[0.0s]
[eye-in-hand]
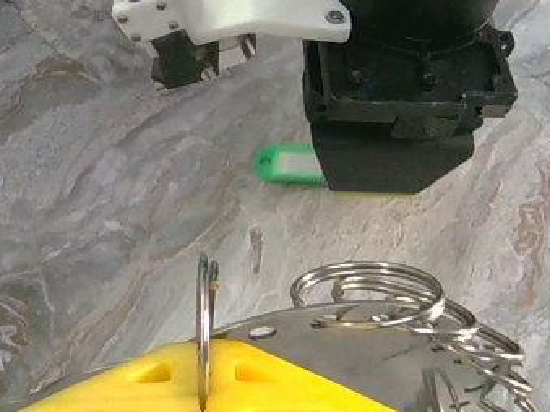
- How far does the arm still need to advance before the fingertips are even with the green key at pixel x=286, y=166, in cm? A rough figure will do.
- The forward offset of the green key at pixel x=286, y=166 from the gripper's fingertips along the approach axis is 21 centimeters.
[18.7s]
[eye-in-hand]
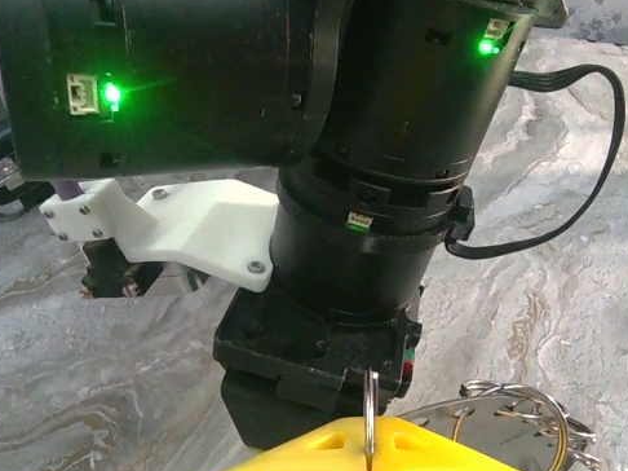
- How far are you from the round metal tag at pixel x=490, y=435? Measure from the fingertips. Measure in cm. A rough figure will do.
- Measured at the fingertips, my distance to the round metal tag at pixel x=490, y=435 is 19 centimeters.
